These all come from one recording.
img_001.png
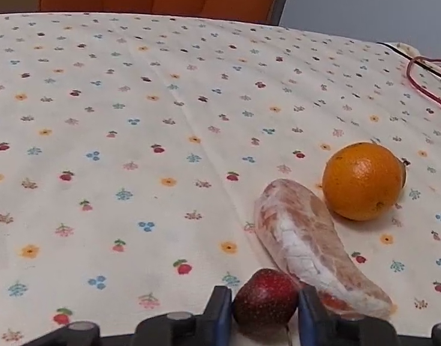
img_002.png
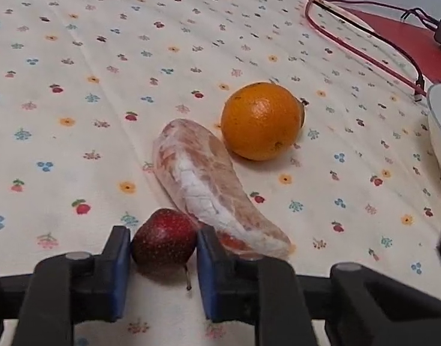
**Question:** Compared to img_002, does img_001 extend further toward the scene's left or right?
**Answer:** Left

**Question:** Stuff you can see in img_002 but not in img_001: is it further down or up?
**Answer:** Down

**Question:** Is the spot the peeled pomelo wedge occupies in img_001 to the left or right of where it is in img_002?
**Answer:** Right

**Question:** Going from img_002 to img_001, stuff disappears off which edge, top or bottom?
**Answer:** Bottom

